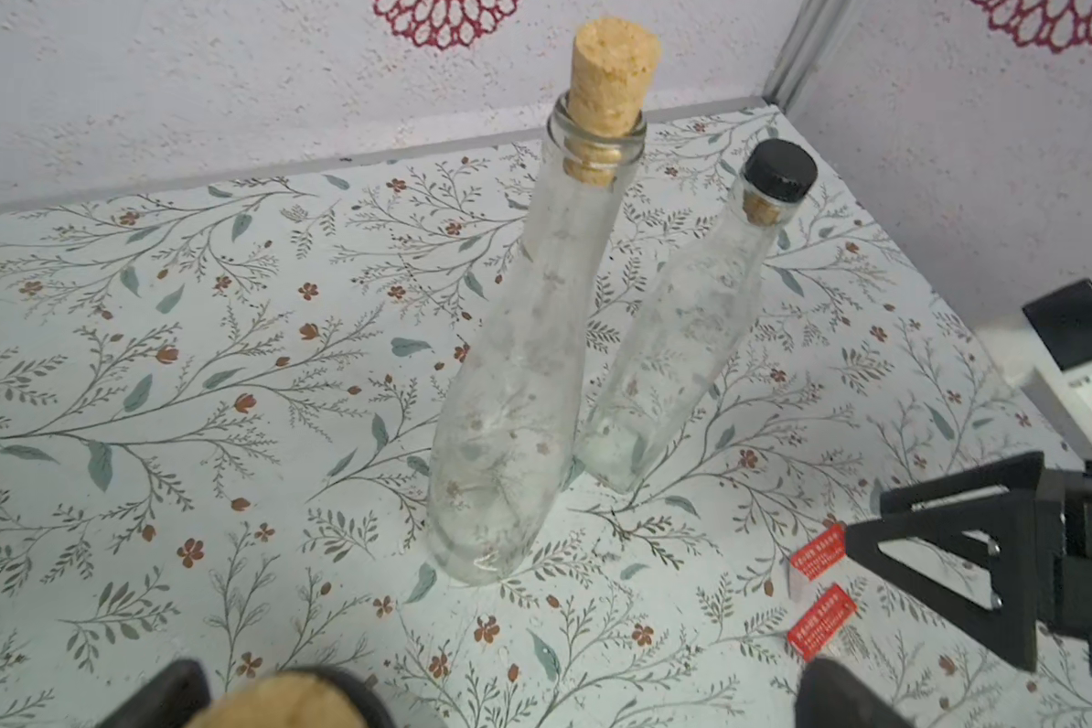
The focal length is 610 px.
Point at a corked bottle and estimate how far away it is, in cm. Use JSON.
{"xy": [503, 442], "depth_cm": 27.2}
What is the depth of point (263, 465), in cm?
43.0
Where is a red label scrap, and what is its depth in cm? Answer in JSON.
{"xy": [814, 628], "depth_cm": 41.8}
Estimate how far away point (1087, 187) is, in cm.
54.7
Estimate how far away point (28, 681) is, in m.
0.345
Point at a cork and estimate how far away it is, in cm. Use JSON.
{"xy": [619, 48], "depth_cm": 15.5}
